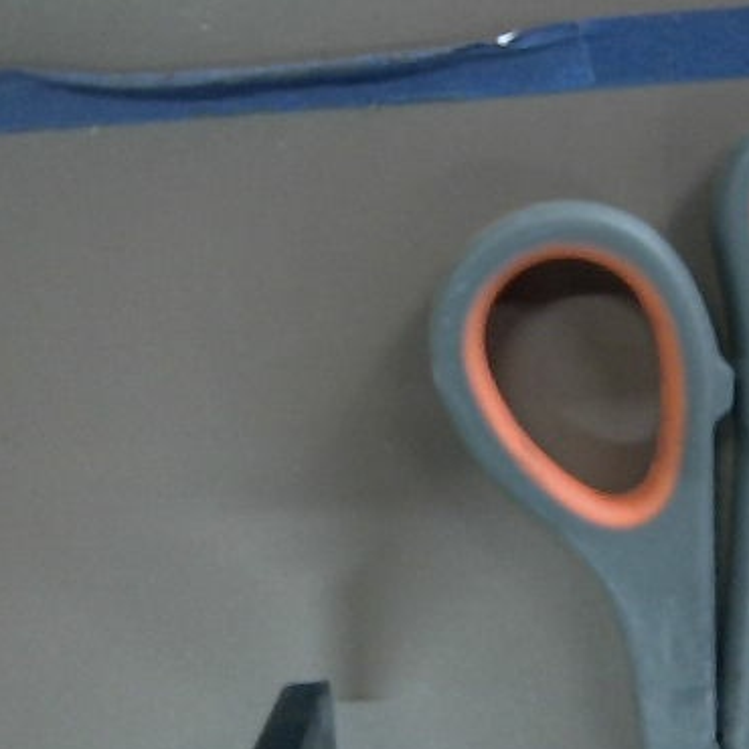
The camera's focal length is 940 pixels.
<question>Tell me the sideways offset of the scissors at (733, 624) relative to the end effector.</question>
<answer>right by 25 mm</answer>
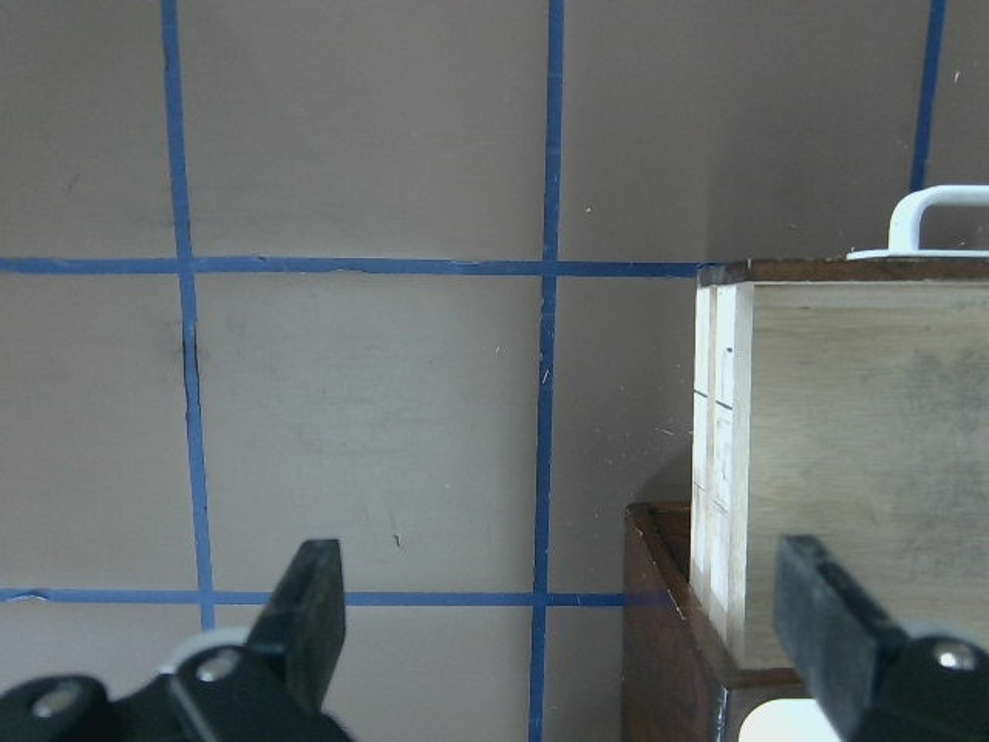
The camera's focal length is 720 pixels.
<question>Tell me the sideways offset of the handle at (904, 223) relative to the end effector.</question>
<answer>right by 168 mm</answer>
